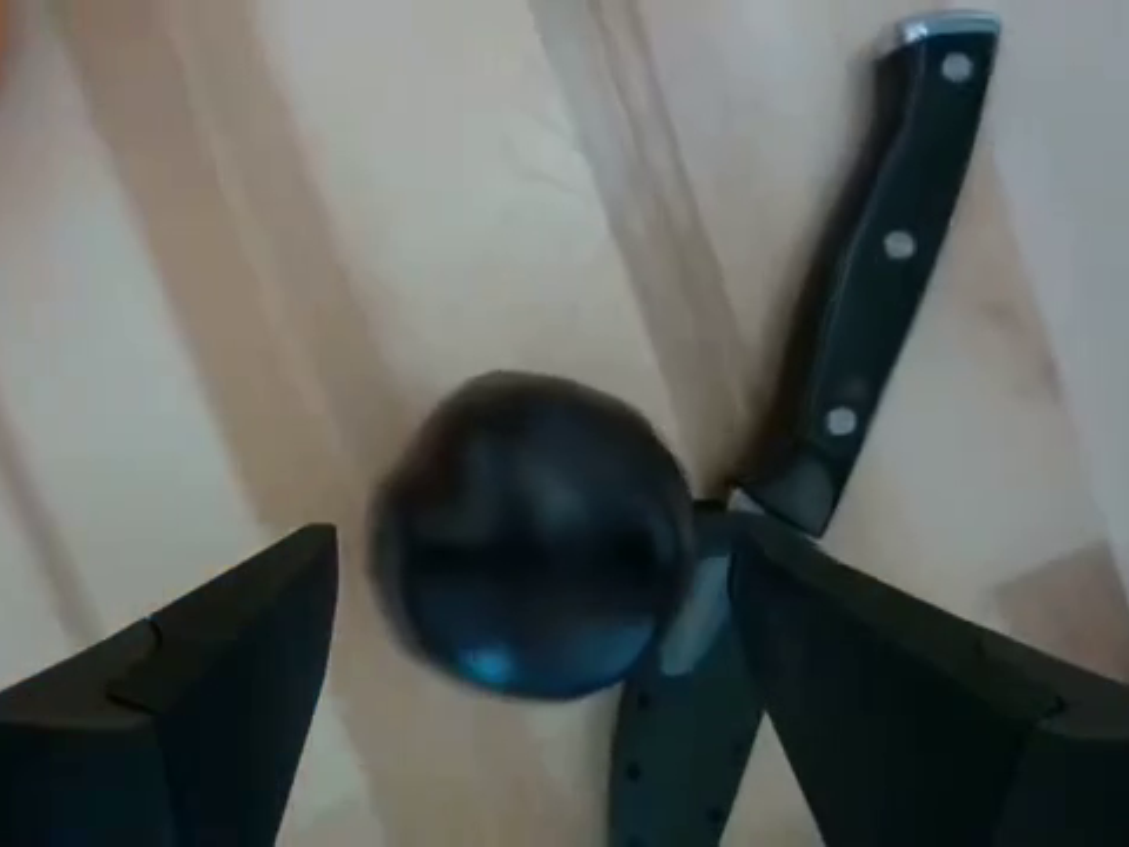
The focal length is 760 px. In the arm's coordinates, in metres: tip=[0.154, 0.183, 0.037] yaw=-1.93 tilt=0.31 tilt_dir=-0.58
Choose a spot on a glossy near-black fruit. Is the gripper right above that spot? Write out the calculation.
Glossy near-black fruit: pixel (535, 509)
Spot straight below the gripper: (540, 558)
Error right in the picture ≈ 0.000 m
Error up in the picture ≈ 0.006 m
Picture right, in the arm's axes = (cos(yaw), sin(yaw)) = (cos(-1.93), sin(-1.93)) = (-0.352, -0.936)
Picture up, in the arm's axes = (-sin(yaw), cos(yaw)) = (0.936, -0.352)
Move = error right × picture right + error up × picture up = 0.000 × (-0.352, -0.936) + 0.006 × (0.936, -0.352) = (0.006, -0.002) m
Target = tip + move = (0.154, 0.183) + (0.006, -0.002) = (0.160, 0.181) m
Distance to move = √(0.006² + (-0.002)²) = 0.006 m
Lined up (within 0.02 m)? 0.006 < 0.02, so yes
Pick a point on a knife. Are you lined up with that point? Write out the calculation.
Knife: pixel (690, 707)
Spot straight below the gripper: (540, 558)
Error right in the picture ≈ 0.037 m
Error up in the picture ≈ -0.038 m
Picture right, in the arm's axes = (cos(yaw), sin(yaw)) = (cos(-1.93), sin(-1.93)) = (-0.352, -0.936)
Picture up, in the arm's axes = (-sin(yaw), cos(yaw)) = (0.936, -0.352)
Move = error right × picture right + error up × picture up = 0.037 × (-0.352, -0.936) + (-0.038) × (0.936, -0.352) = (-0.049, -0.021) m
Target = tip + move = (0.154, 0.183) + (-0.049, -0.021) = (0.105, 0.162) m
Distance to move = √((-0.049)² + (-0.021)²) = 0.053 m
Lined up (within 0.02 m)? 0.053 ≥ 0.02, so no
